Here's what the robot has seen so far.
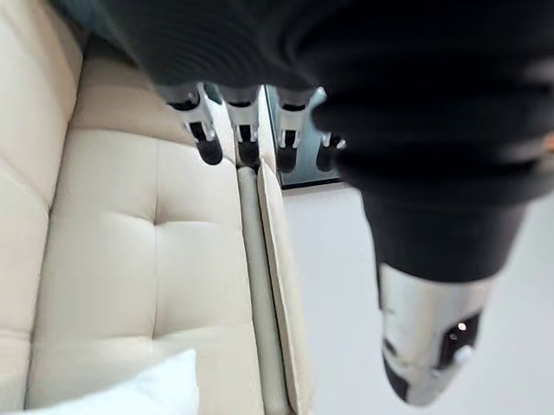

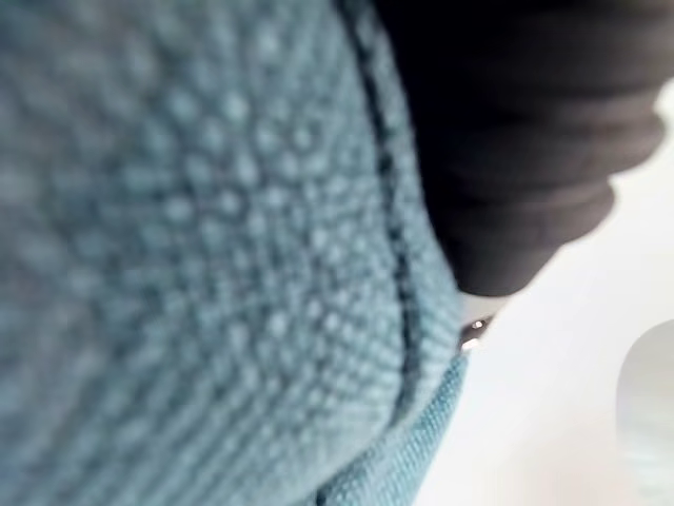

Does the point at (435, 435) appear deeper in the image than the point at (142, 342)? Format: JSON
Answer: {"result": true}
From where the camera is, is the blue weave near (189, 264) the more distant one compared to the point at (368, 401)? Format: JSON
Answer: {"result": false}
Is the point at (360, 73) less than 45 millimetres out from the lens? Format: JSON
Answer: {"result": false}
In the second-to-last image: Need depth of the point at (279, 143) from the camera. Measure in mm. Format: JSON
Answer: {"result_mm": 160}
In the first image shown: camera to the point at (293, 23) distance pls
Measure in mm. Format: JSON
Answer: {"result_mm": 44}
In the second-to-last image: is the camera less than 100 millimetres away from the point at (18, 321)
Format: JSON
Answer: {"result": false}
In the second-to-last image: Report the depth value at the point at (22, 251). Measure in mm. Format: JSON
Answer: {"result_mm": 386}
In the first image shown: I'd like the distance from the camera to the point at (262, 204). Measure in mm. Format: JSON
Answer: {"result_mm": 724}
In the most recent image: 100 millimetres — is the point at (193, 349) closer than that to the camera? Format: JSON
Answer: {"result": true}
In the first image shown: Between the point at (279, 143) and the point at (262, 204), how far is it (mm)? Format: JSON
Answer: {"result_mm": 566}
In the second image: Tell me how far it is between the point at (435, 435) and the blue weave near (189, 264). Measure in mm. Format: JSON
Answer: {"result_mm": 100}
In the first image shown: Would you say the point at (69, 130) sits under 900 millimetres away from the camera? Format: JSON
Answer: {"result": true}
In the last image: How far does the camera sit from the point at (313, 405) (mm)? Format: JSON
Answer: {"result_mm": 85}
